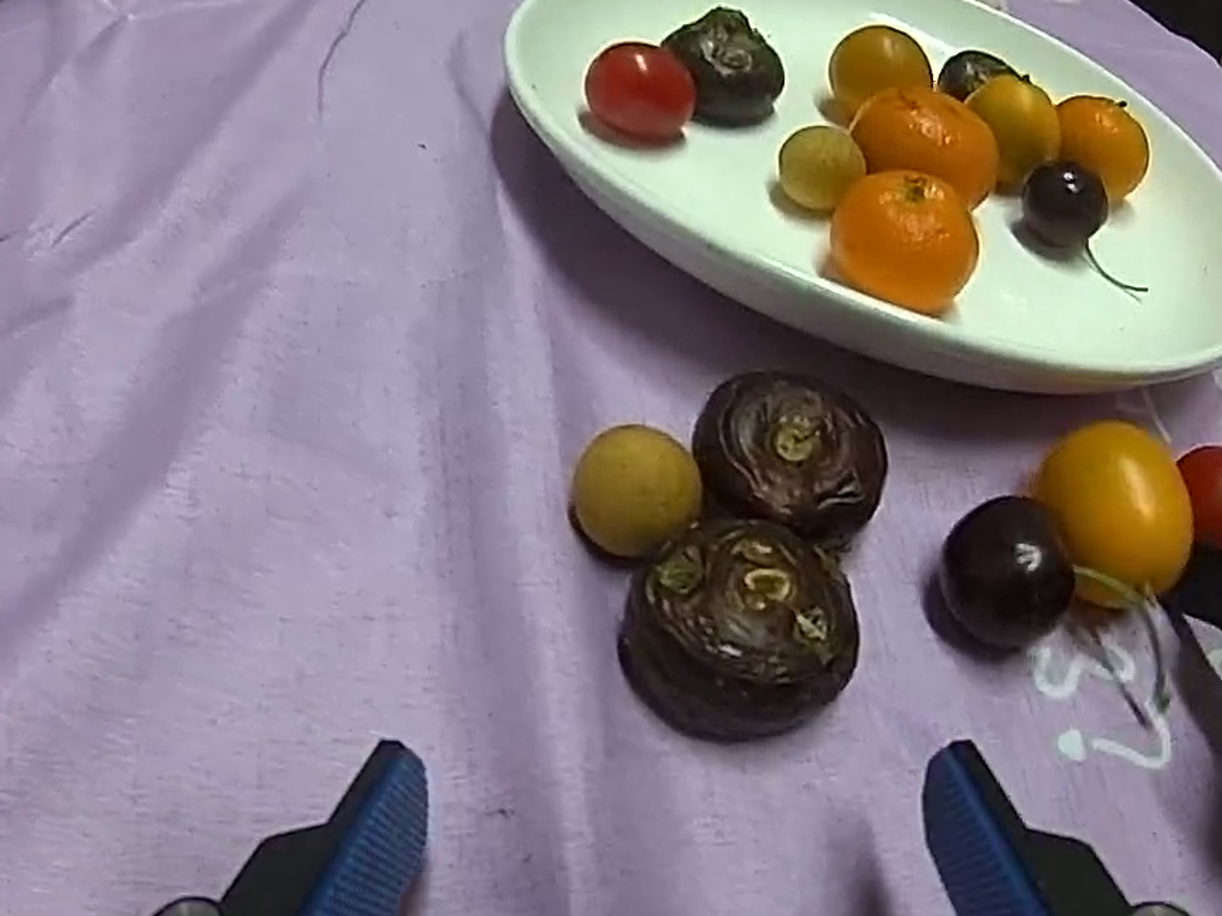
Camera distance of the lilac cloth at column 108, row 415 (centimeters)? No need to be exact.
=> 16cm
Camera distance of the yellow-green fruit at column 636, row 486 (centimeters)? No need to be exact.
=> 16cm
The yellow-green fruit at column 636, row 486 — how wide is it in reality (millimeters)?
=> 24mm
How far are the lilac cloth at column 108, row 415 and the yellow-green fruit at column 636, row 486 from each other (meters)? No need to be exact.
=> 0.12m
